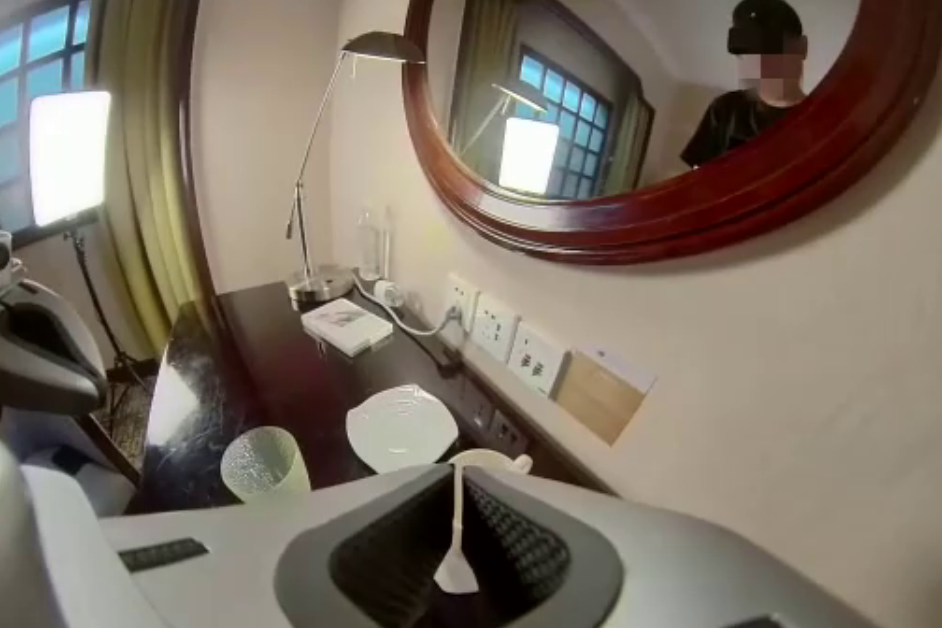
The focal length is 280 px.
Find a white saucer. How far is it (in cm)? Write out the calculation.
Pixel: (397, 428)
Endpoints: (350, 439), (450, 416)
Size in the image = sqrt((450 - 350)^2 + (439 - 416)^2) = 103 px
Real size ≈ 14.3 cm
Depth = focal length * real size / size in the image = 280 * 14.3 / 103 = 38.9 cm
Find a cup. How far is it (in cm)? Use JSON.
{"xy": [260, 464], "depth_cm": 23.6}
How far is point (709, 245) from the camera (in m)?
0.186
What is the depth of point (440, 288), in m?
0.581
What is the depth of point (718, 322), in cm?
20.6
